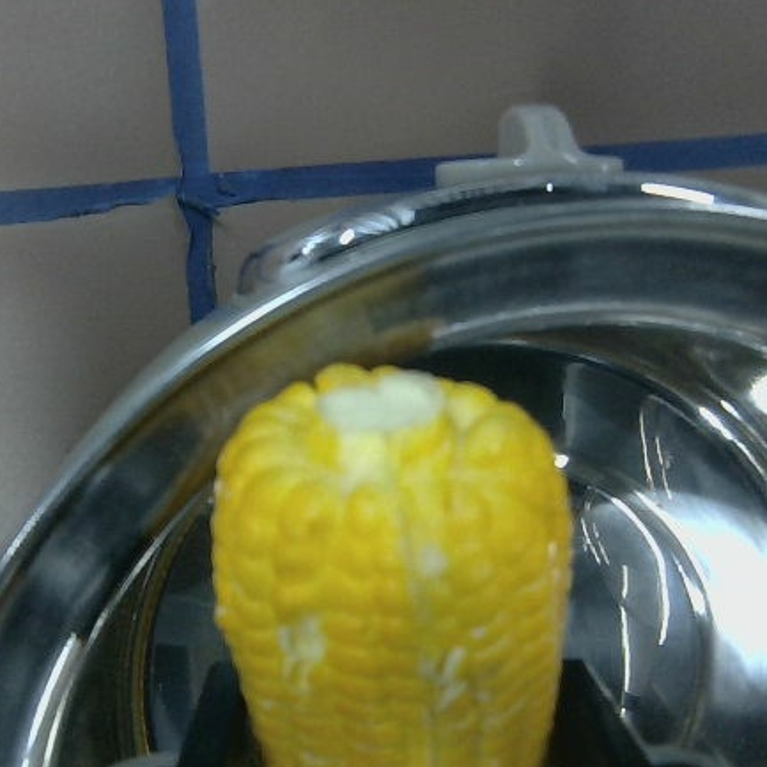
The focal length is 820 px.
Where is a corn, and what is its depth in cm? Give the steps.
Position in the image: (392, 523)
Endpoints: (216, 598), (565, 598)
Size in the image = 565 - 216 = 349 px
Real size ≈ 5.5 cm
Depth = focal length * real size / size in the image = 820 * 5.5 / 349 = 12.9 cm
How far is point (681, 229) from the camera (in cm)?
13.1
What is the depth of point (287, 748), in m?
0.130
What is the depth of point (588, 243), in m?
0.132
